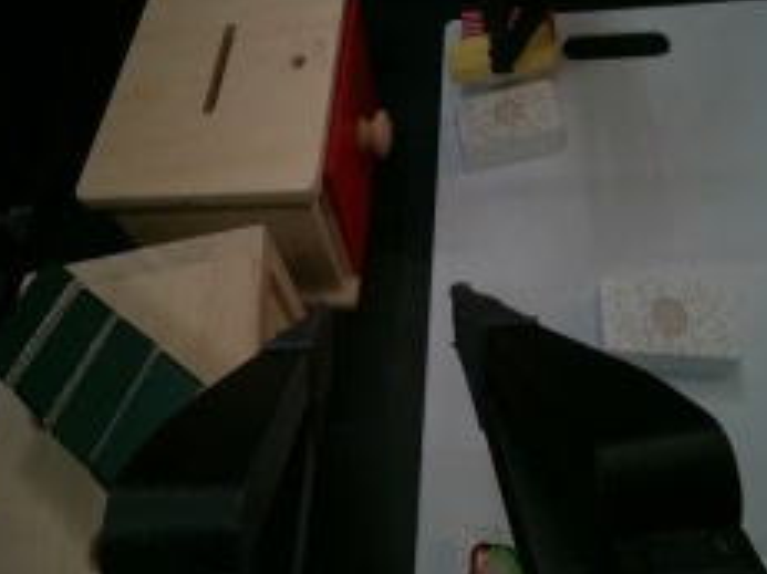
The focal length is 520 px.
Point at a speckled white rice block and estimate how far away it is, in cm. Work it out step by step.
Pixel: (522, 121)
Edges: (463, 136), (560, 112)
Apparent span = sqrt((560 - 463)^2 + (136 - 112)^2) = 100 px
Physical span: about 6.6 cm
Distance = focal length * physical span / apparent span = 520 * 6.6 / 100 = 34.3 cm
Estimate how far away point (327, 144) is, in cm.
28.2
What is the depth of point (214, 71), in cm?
31.4
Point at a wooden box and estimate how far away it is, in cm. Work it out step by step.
Pixel: (240, 97)
Edges: (126, 62), (384, 148)
Apparent span = sqrt((384 - 126)^2 + (148 - 62)^2) = 272 px
Physical span: about 17.0 cm
Distance = focal length * physical span / apparent span = 520 * 17.0 / 272 = 32.5 cm
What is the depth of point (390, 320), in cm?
34.2
